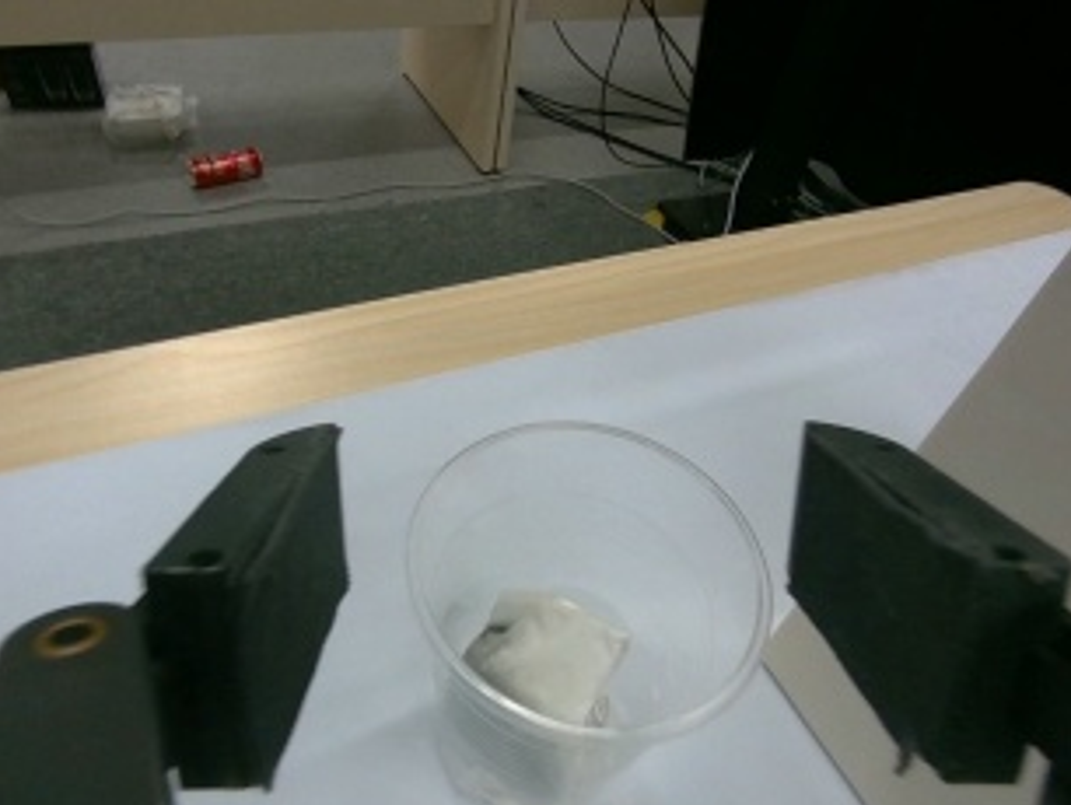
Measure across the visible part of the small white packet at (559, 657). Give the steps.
True size ~ 3.5 cm
Edges: (488, 622), (607, 682)
Apparent size = sqrt((607 - 488)**2 + (682 - 622)**2) = 133 px
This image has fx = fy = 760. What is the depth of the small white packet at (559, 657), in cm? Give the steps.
Distance from the camera = focal length * true size / apparent size = 760 * 3.5 / 133 = 20.0 cm
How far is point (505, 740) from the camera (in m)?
0.15
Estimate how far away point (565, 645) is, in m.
0.19
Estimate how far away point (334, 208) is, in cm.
153.0
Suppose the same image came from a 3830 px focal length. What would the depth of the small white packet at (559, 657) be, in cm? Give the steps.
Distance from the camera = focal length * true size / apparent size = 3830 * 3.5 / 133 = 100.8 cm
